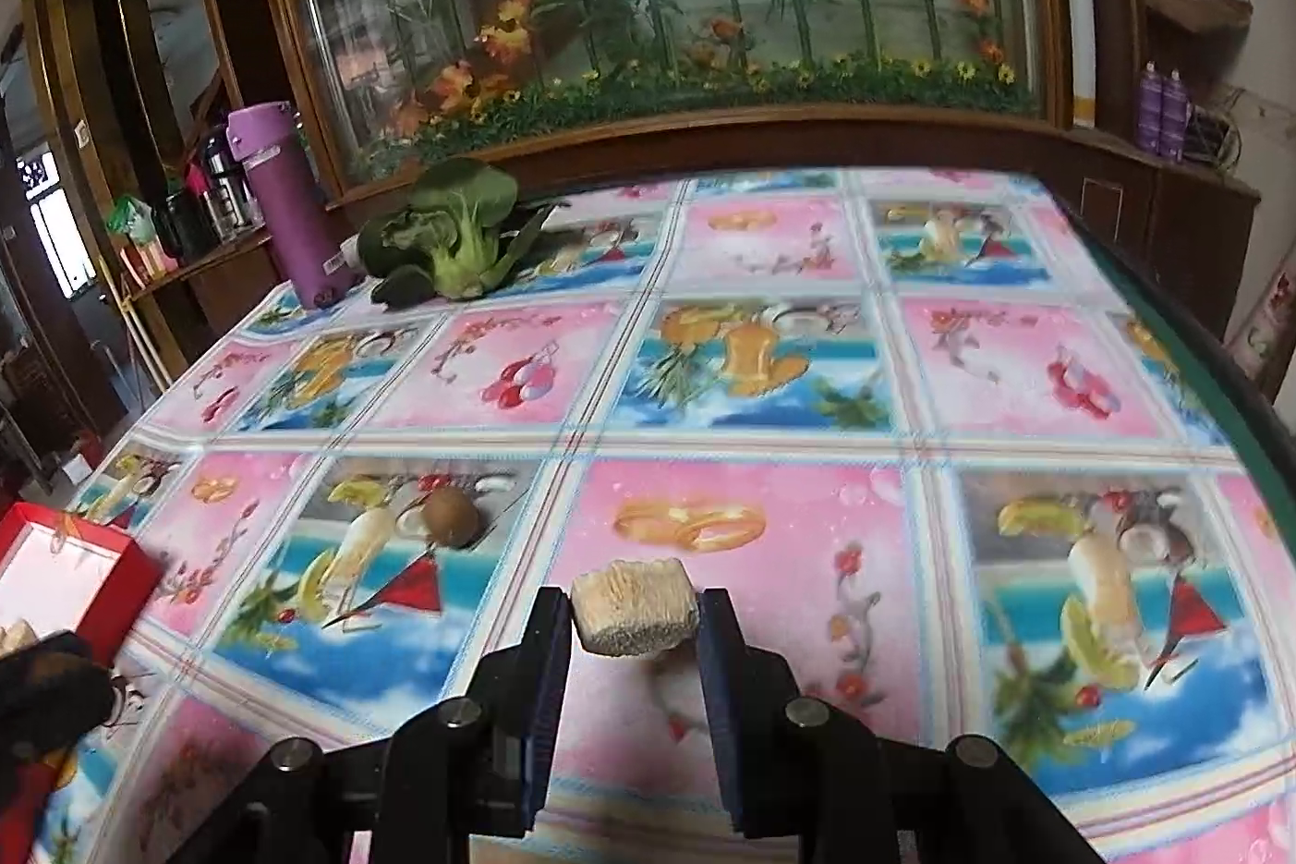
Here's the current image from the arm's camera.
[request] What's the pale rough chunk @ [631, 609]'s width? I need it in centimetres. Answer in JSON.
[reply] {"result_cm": 2.6}
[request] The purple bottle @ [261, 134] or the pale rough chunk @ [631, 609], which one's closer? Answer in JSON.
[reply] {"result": "pale rough chunk"}
